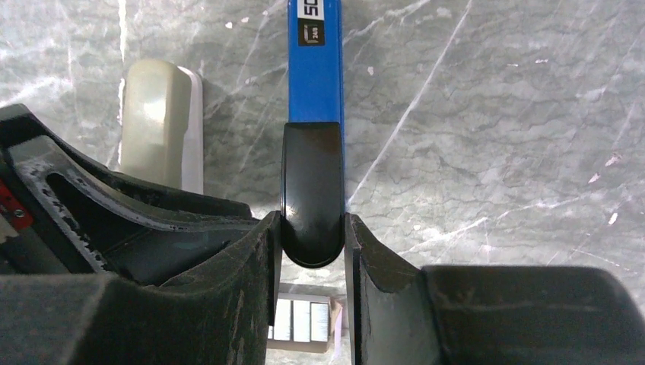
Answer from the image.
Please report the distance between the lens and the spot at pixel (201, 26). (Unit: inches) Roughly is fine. 8in.
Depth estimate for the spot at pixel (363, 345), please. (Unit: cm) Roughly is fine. 9cm.
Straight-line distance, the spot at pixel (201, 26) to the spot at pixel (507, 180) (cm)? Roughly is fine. 22cm.
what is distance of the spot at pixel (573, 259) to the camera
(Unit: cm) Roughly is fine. 23cm.
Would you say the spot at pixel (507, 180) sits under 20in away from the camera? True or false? True.
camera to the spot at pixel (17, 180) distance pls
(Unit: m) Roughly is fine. 0.09m.
